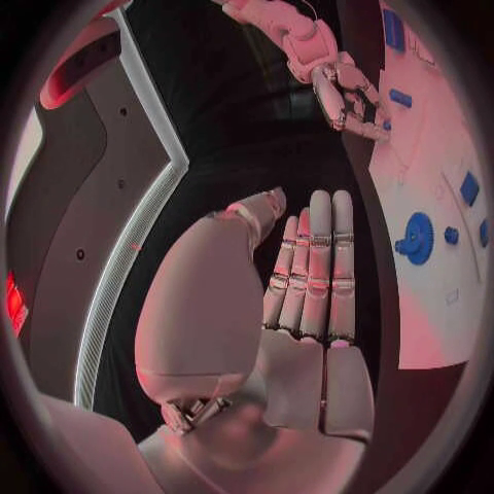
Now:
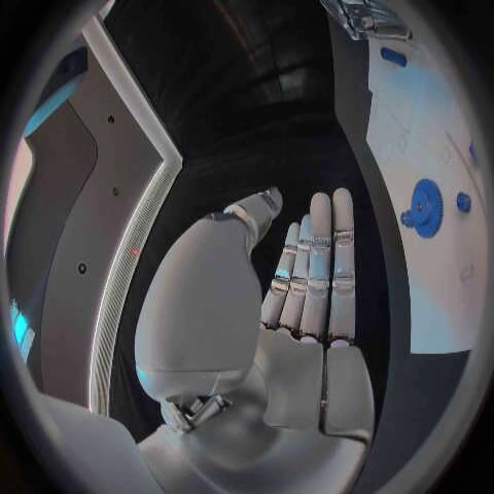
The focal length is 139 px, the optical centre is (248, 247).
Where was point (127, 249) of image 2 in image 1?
[127, 243]
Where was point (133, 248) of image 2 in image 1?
[133, 242]
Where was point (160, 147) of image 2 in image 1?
[168, 147]
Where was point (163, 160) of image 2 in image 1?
[170, 160]
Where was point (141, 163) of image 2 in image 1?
[148, 159]
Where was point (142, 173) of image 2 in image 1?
[148, 169]
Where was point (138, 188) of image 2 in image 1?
[143, 184]
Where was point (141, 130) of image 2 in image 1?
[151, 127]
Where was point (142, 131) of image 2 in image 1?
[152, 128]
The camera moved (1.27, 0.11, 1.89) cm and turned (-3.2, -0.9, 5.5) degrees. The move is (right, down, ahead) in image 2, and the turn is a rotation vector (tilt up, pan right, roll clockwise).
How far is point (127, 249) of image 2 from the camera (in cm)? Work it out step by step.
Match in image 1: (127, 243)
Lens distortion: too large to triangulate
Estimated depth ≈ 110.7 cm
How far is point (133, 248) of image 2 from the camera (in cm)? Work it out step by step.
Match in image 1: (133, 242)
Lens distortion: too large to triangulate
Estimated depth ≈ 114.3 cm
